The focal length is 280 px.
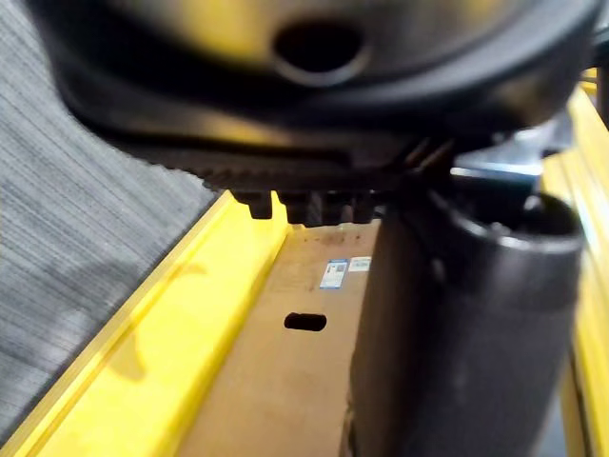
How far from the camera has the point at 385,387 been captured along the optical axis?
0.202 ft

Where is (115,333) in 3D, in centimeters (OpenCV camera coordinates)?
(-26.2, 11.7, 36.5)

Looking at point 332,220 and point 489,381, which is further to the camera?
point 332,220

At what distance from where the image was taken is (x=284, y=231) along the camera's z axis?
0.61m

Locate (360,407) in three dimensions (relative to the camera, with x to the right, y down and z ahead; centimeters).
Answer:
(1.1, 4.2, 7.2)

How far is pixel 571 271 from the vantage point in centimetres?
4.5

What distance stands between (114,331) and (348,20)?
0.45 meters

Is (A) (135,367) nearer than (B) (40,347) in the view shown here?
Yes

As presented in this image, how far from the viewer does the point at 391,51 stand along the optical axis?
0.04m

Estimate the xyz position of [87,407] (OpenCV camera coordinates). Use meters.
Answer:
(-0.273, 0.194, 0.329)

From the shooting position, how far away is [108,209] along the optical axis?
545 mm

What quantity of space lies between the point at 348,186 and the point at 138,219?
2.104 feet

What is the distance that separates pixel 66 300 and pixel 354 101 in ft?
2.14

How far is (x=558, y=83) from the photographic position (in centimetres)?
4.3

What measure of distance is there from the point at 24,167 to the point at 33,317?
25.2 centimetres

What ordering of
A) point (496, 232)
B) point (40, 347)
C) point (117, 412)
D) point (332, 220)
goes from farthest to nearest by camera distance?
1. point (40, 347)
2. point (117, 412)
3. point (332, 220)
4. point (496, 232)

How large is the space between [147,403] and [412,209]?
46.8 centimetres

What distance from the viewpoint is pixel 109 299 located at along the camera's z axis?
548 mm

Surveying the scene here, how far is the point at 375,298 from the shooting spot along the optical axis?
6.9 centimetres

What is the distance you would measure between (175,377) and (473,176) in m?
0.48

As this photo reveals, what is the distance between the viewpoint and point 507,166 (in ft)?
0.16

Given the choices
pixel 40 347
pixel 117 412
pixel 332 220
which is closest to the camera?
pixel 332 220
